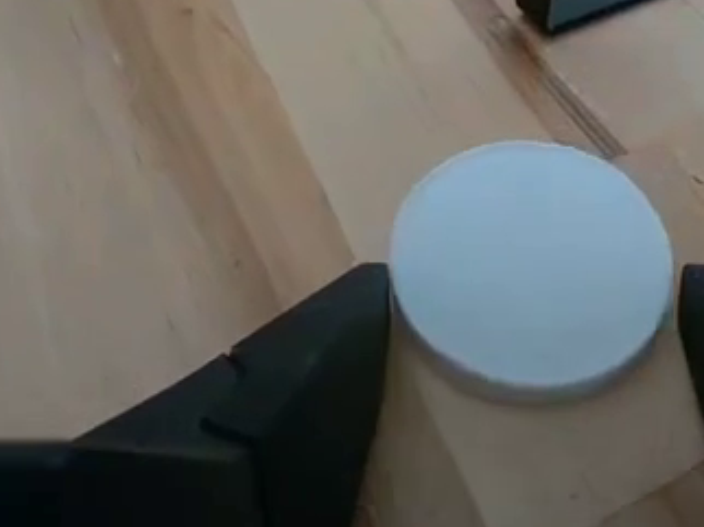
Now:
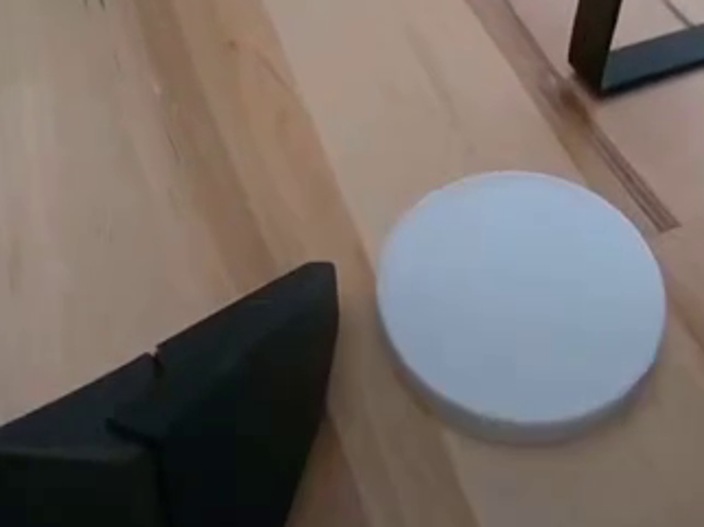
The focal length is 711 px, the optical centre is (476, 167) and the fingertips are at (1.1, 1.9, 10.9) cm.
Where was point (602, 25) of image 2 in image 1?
out of view
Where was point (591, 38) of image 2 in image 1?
out of view
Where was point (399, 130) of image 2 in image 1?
[354, 82]
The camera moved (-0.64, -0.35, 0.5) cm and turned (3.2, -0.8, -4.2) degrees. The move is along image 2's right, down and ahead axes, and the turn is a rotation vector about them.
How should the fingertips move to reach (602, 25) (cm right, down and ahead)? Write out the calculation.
In image 1: out of view, so can't triangulate
Estimated depth ≈ 13.8 cm
Right of the camera = (x − centre x) × depth / focal length = (602 − 476) × 13.8 / 711 = 2.4 cm
Down from the camera = (y − centre y) × depth / focal length = (25 − 167) × 13.8 / 711 = -2.8 cm
Offset = (right, down, depth) − fingertips = (2.4, -2.8, 13.8) − (1.1, 1.9, 10.9) = (1.3, -4.7, 2.9) cm
Between the fingers? no
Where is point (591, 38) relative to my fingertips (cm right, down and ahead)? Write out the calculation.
In image 1: out of view, so can't triangulate
Estimated depth ≈ 14.2 cm
Right of the camera = (x − centre x) × depth / focal length = (591 − 476) × 14.2 / 711 = 2.3 cm
Down from the camera = (y − centre y) × depth / focal length = (38 − 167) × 14.2 / 711 = -2.6 cm
Offset = (right, down, depth) − fingertips = (2.3, -2.6, 14.2) − (1.1, 1.9, 10.9) = (1.2, -4.5, 3.3) cm
Between the fingers? no
